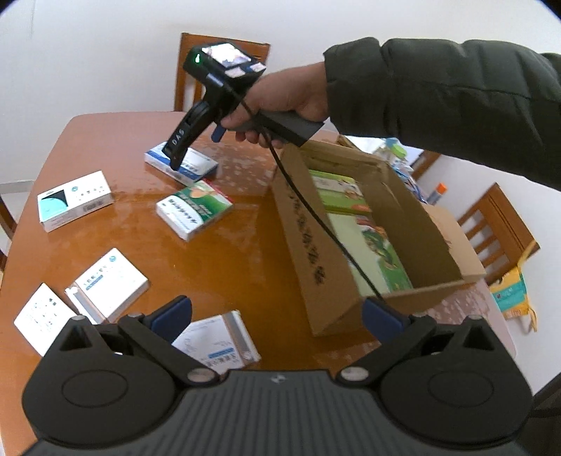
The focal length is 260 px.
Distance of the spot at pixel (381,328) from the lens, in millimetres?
114 millimetres.
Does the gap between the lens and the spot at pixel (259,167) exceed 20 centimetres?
Yes
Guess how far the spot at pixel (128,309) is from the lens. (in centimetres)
Its depth is about 25.2 centimetres.
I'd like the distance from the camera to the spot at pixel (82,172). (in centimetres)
Close to 34.4 centimetres.
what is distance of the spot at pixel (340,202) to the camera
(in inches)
Its depth is about 16.5 inches.
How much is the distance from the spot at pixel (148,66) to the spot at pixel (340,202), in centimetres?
Approximately 99.9 centimetres.
